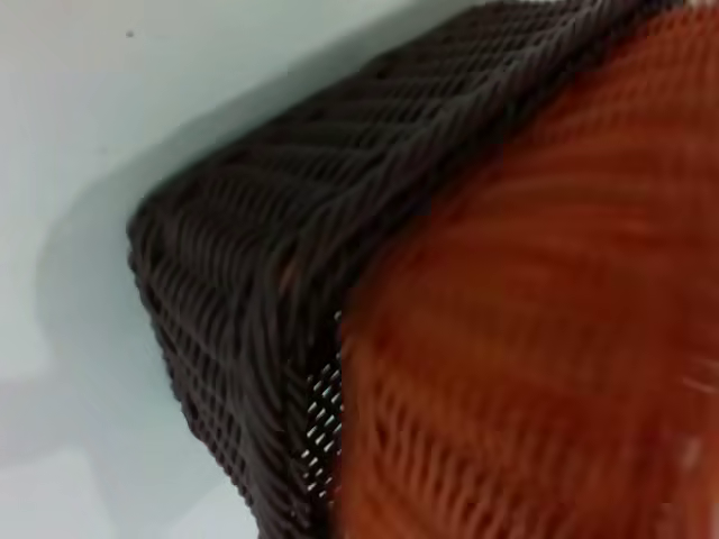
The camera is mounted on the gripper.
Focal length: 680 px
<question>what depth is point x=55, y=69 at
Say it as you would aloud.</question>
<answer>nineteen centimetres</answer>
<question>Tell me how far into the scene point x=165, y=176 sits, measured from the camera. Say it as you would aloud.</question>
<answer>twenty-four centimetres</answer>
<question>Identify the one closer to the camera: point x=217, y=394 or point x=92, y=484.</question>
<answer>point x=217, y=394</answer>
